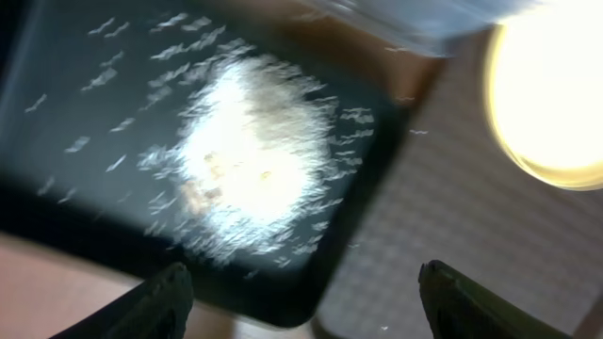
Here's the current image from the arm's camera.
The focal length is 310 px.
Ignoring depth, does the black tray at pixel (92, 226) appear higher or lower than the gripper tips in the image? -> Higher.
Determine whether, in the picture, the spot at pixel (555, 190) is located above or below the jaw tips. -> Above.
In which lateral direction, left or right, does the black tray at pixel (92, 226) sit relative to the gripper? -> Left.
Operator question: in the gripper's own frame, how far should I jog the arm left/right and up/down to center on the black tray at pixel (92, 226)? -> 15.7 centimetres left, 6.5 centimetres down.
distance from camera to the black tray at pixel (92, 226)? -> 22.6 centimetres.
